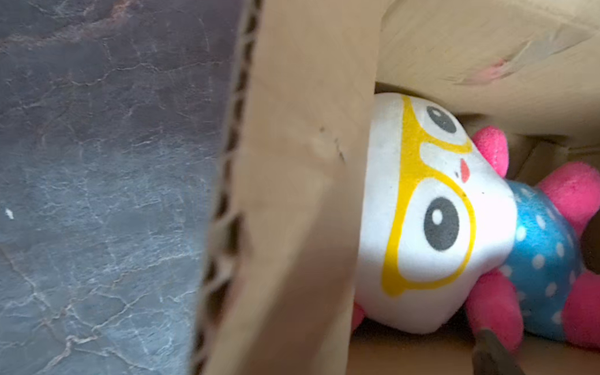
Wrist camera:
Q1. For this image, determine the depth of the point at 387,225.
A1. ~172 millimeters

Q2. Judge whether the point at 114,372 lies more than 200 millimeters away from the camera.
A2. yes

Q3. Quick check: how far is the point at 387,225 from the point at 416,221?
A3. ~13 millimeters

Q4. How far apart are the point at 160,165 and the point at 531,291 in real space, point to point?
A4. ~228 millimeters

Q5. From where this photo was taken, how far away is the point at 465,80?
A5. ~178 millimeters

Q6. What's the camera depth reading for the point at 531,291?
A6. ~204 millimeters

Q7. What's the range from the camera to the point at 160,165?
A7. ~260 millimeters

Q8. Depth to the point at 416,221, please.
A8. ~172 millimeters

